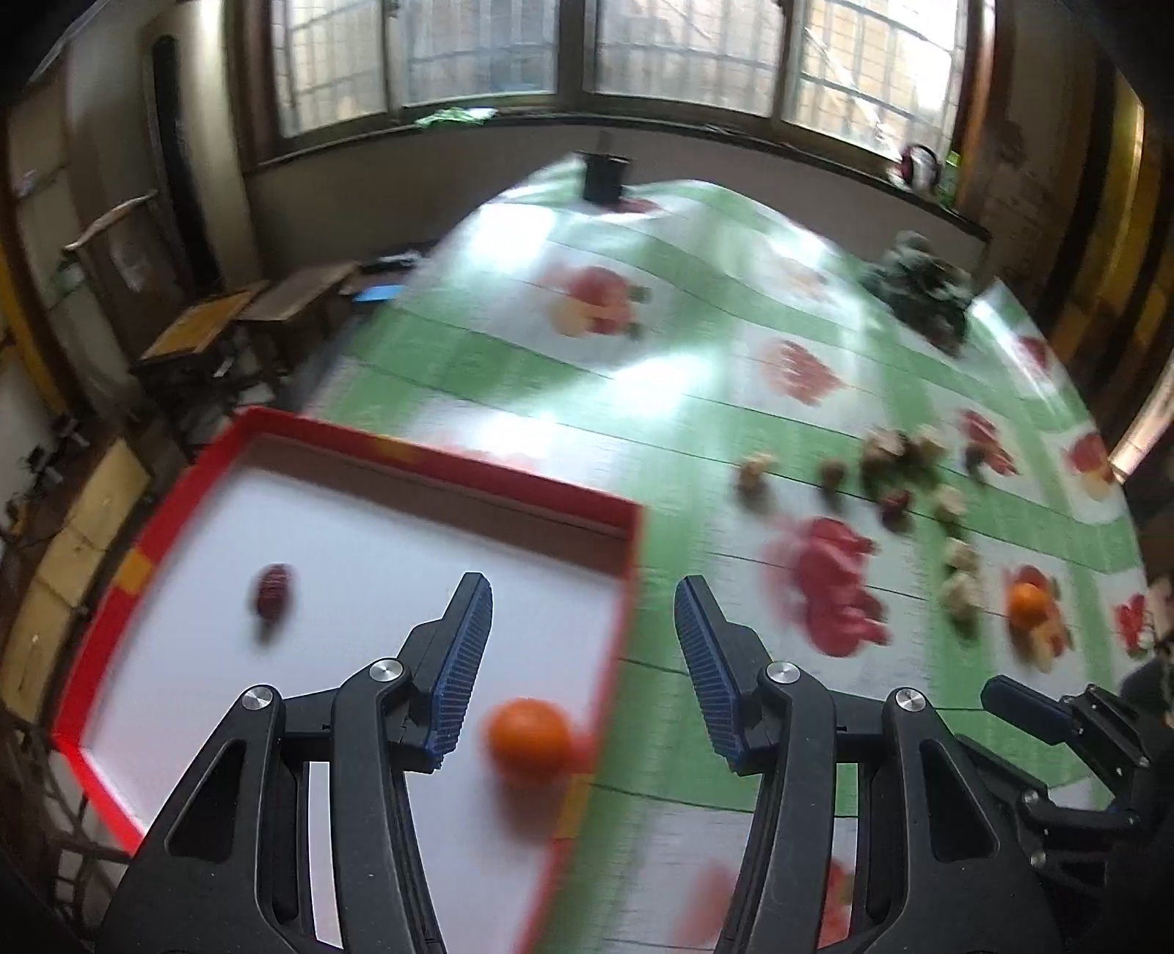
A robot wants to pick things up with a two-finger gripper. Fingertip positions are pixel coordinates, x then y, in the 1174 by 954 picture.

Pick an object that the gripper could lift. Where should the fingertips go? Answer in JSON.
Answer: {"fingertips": [[250, 642], [302, 553]]}

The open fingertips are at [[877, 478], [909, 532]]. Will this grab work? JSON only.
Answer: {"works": false, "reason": "finger_hits_object"}

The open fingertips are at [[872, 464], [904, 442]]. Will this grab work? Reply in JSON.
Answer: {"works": false, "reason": "too_narrow"}

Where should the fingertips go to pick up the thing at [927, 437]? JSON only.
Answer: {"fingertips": [[870, 426], [908, 481]]}

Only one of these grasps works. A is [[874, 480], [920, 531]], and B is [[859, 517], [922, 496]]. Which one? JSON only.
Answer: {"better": "B", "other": "blocked"}

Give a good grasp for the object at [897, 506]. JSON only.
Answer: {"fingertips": [[867, 511], [918, 503]]}

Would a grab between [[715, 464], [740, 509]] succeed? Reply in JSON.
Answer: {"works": false, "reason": "slips"}

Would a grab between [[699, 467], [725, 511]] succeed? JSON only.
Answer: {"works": false, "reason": "misses"}

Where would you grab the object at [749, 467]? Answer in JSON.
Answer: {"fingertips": [[727, 447], [780, 517]]}

